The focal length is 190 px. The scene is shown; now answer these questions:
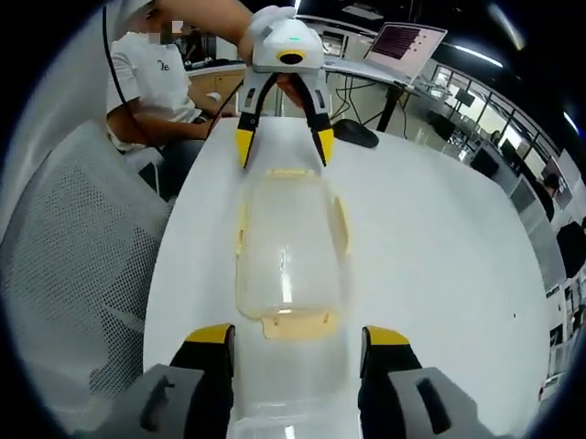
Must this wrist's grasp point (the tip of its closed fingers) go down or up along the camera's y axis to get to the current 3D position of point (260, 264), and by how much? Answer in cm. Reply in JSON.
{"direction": "up", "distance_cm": 2.5}

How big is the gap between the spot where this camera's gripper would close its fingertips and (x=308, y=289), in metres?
0.05

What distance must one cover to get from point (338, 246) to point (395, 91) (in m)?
0.62

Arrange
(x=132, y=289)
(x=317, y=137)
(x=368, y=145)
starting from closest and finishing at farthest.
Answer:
(x=132, y=289)
(x=317, y=137)
(x=368, y=145)

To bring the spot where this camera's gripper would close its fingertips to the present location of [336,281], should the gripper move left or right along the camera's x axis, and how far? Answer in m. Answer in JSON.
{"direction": "right", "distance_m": 0.030}

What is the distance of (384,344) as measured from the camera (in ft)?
0.26

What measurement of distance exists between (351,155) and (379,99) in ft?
14.10

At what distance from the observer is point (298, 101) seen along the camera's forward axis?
223mm

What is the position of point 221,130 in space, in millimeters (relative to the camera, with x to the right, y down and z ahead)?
(-144, -204, 324)

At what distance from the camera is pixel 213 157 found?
0.27 meters

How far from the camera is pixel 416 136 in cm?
242.8

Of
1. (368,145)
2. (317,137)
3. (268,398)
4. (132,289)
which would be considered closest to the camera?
(268,398)

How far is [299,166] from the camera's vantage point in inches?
10.73

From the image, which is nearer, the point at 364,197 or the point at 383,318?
the point at 383,318

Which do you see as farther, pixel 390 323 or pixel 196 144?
pixel 196 144

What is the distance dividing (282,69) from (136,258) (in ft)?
0.89

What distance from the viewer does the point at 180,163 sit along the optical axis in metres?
0.50

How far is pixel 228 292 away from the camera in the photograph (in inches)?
6.40

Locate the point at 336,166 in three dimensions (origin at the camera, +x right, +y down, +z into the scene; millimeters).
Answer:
(66, -103, 284)

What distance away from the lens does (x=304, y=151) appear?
0.980 feet

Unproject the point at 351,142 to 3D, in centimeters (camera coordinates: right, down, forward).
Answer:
(11.2, -17.9, 33.7)

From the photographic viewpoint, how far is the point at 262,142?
0.996 feet

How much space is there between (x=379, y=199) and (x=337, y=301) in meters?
0.16

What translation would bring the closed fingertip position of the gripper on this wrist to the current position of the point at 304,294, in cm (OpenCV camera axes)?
(-0.2, 0.1, 4.2)

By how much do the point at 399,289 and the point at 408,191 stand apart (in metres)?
0.18

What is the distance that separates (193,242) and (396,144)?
464 millimetres
